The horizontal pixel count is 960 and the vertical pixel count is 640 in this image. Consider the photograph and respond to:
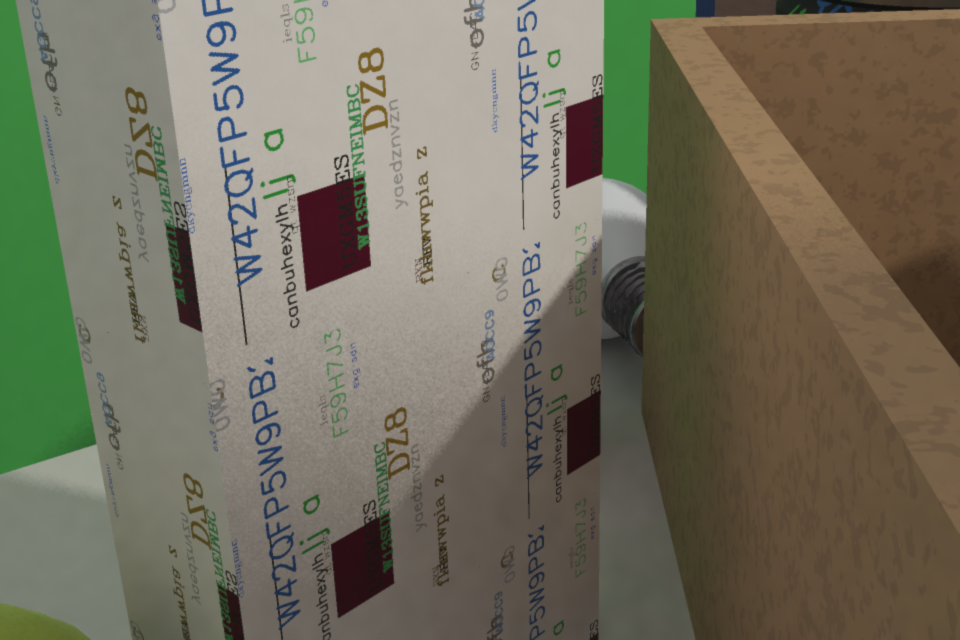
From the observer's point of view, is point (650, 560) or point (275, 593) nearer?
point (275, 593)

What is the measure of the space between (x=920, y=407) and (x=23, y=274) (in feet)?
1.858

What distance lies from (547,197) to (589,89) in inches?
0.84

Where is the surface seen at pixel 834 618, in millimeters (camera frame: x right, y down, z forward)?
(47, 39, 168)

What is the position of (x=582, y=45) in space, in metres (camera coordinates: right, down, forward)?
(0.018, -0.049, 0.228)

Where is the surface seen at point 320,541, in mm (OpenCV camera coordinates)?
(-27, 37, 213)

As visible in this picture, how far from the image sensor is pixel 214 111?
17.4 cm

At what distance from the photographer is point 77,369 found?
2.195 ft

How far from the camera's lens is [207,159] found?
17.5 cm

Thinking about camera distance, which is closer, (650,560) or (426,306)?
(426,306)

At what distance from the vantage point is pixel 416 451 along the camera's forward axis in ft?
0.737

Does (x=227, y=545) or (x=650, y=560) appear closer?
(x=227, y=545)

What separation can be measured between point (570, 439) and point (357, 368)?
0.066 meters

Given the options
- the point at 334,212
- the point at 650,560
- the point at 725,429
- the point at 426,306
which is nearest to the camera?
the point at 334,212

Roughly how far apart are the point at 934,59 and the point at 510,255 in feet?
0.540

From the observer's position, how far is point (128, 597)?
0.766 ft

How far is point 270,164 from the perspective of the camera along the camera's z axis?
18.4 cm

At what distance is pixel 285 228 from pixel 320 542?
56mm

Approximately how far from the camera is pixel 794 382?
0.613 feet

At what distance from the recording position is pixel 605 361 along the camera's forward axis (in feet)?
1.388

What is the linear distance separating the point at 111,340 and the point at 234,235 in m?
0.036

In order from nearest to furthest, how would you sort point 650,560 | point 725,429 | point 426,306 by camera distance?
point 426,306 < point 725,429 < point 650,560

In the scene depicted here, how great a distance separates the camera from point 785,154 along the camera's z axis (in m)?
0.230
